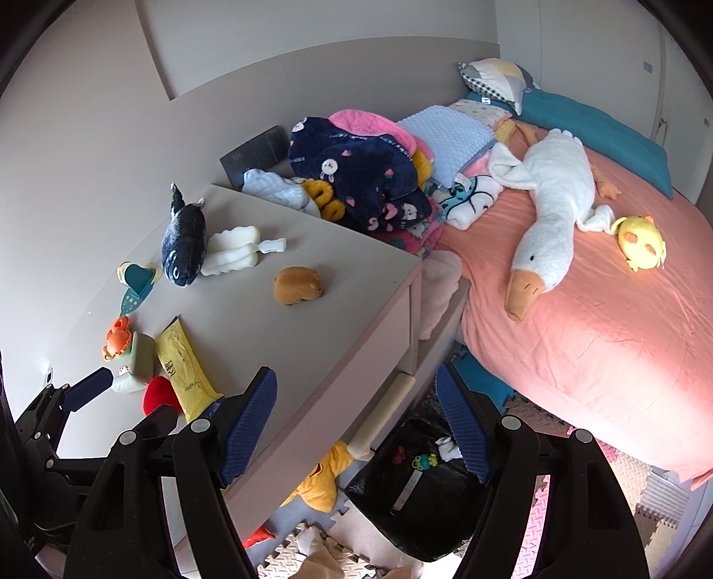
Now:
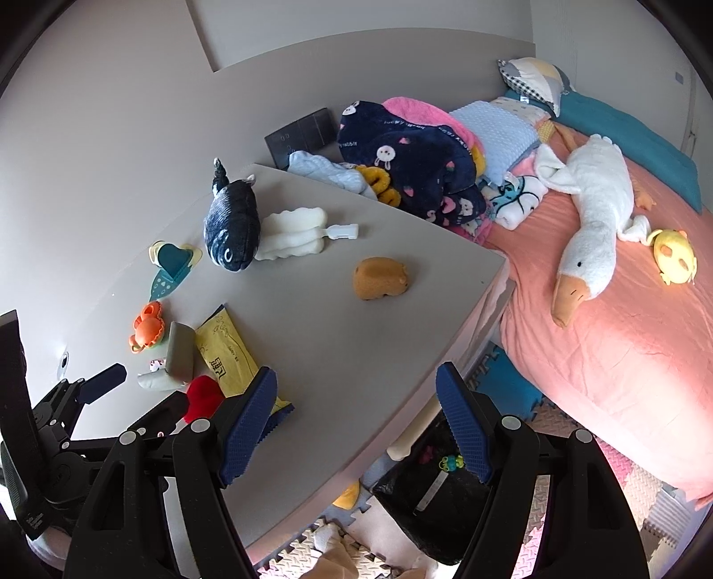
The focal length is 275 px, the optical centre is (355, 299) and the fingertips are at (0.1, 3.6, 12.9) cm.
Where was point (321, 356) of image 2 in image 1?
[250, 355]
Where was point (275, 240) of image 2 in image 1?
[217, 257]
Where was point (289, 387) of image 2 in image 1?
[226, 383]
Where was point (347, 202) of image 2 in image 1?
[282, 218]
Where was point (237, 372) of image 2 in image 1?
[183, 370]
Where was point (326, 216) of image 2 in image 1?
[258, 233]
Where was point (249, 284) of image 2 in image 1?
[198, 297]
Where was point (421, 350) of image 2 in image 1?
[332, 347]
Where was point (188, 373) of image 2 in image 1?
[149, 375]
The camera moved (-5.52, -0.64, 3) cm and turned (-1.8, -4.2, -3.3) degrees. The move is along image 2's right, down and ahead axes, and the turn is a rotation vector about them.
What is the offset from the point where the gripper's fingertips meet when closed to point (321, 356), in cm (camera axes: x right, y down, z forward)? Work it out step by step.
Match in image 1: (250, 355)
Lens distortion: too large to triangulate
Depth ≈ 21.6 cm
Right of the camera = (x - centre x) × depth / focal length = (321 - 355) × 21.6 / 275 = -2.7 cm
Down from the camera = (y - centre y) × depth / focal length = (356 - 299) × 21.6 / 275 = 4.5 cm
Offset = (right, down, depth) - fingertips = (-2.7, 4.5, 21.6) - (0.1, 3.6, 12.9) = (-2.8, 0.9, 8.7) cm
Between the fingers? no
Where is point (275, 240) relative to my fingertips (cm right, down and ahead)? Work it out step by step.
Match in image 1: (217, 257)
Lens distortion: too large to triangulate
Depth ≈ 27.1 cm
Right of the camera ≈ -8.3 cm
Down from the camera ≈ -6.1 cm
Offset = (right, down, depth) - fingertips = (-8.3, -6.1, 27.1) - (0.1, 3.6, 12.9) = (-8.4, -9.7, 14.2) cm
Between the fingers? no
